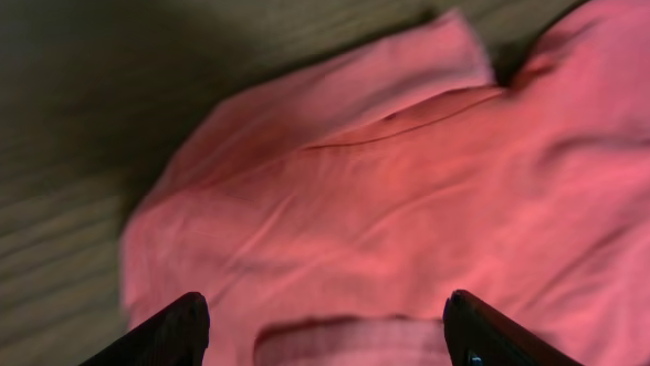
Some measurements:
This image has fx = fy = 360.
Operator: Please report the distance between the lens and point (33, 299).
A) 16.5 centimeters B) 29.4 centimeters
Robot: A) 16.5 centimeters
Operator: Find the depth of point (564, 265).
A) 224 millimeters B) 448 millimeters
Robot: A) 224 millimeters
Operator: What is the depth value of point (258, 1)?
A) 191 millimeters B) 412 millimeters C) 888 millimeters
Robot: A) 191 millimeters
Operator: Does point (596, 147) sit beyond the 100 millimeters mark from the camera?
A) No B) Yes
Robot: B) Yes
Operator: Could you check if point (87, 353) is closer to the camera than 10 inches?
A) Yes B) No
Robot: A) Yes
